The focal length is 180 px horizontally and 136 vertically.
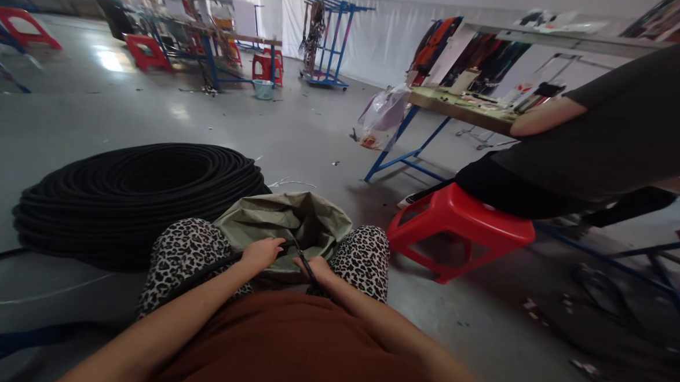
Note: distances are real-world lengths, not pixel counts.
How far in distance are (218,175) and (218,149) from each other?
0.737 feet

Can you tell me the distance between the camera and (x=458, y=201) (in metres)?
0.734

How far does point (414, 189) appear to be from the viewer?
152.3cm

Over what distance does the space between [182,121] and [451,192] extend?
6.762 ft

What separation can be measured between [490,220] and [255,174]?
0.981 m

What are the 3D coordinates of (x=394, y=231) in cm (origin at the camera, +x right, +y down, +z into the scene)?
(26.1, 26.1, 93.5)

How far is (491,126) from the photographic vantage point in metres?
0.737

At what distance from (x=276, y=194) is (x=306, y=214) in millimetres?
210

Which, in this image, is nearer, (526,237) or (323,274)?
(323,274)

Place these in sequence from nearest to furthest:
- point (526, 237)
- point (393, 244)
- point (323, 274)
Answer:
point (323, 274)
point (526, 237)
point (393, 244)

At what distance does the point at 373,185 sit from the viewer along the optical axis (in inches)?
56.73

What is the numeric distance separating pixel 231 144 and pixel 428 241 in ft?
5.694

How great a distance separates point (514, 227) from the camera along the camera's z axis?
68.2 cm

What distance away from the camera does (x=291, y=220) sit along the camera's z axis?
31.72 inches

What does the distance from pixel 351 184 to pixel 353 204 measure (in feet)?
0.781

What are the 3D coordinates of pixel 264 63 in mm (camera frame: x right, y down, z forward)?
(-1075, -2434, 2403)

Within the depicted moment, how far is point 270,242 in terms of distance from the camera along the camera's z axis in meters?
0.445

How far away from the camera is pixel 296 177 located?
1.294 metres

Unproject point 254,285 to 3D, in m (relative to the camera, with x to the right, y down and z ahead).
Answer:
(-0.319, 0.466, 0.685)

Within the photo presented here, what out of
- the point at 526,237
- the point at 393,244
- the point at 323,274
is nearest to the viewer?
the point at 323,274

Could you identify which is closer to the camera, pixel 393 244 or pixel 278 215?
pixel 278 215

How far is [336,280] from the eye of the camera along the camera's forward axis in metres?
0.395
